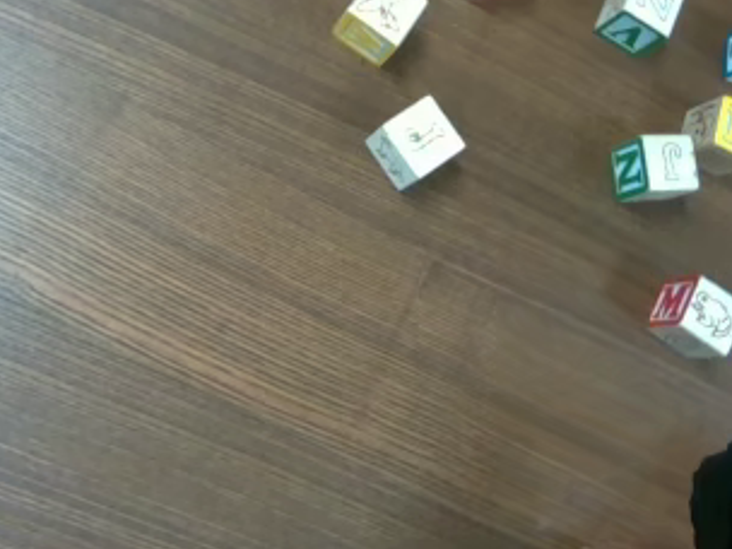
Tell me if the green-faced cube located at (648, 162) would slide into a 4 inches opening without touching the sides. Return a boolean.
true
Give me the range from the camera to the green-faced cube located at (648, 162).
39.0 centimetres
